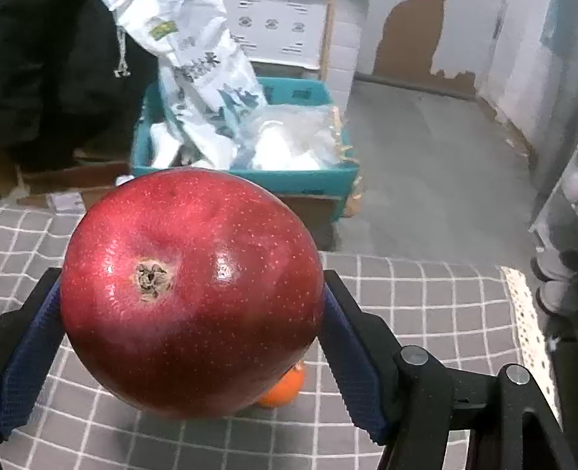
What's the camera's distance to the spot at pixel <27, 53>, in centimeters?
Depth: 48 centimeters.

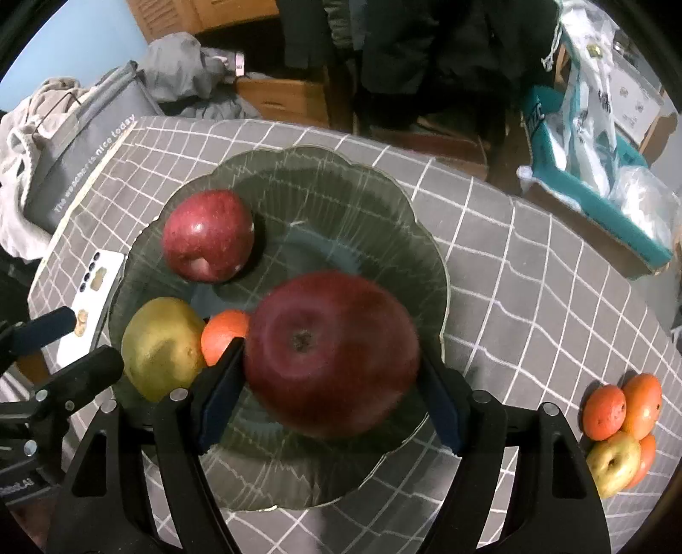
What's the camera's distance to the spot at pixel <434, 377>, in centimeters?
Depth: 8 centimeters.

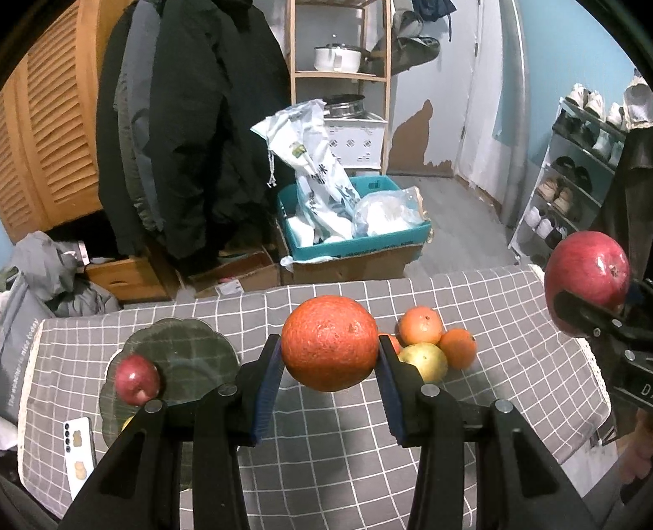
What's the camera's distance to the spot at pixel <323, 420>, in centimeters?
Depth: 26 centimeters.

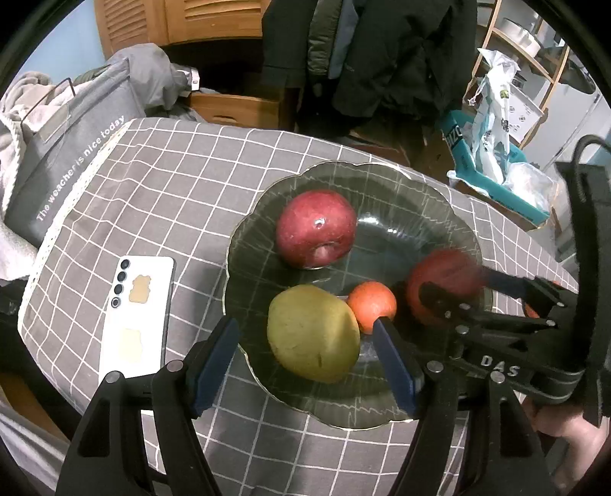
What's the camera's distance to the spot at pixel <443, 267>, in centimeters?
Depth: 16 centimeters.

